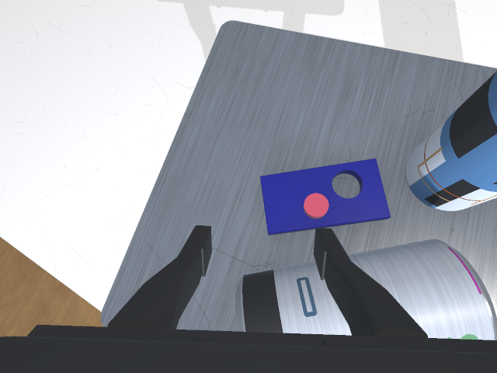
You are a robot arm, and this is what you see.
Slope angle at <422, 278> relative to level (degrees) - 28°
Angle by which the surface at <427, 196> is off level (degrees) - 90°
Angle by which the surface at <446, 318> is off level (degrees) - 7°
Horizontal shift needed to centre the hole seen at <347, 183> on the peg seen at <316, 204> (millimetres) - 29mm
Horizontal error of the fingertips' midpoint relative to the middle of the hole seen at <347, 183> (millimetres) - 72mm
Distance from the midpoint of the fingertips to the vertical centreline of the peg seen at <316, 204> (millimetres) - 44mm
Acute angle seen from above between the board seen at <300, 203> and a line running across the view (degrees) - 7°
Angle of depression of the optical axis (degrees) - 73°
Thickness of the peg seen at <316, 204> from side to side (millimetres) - 17mm
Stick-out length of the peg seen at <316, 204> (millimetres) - 8mm
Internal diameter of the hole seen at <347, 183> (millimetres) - 21mm
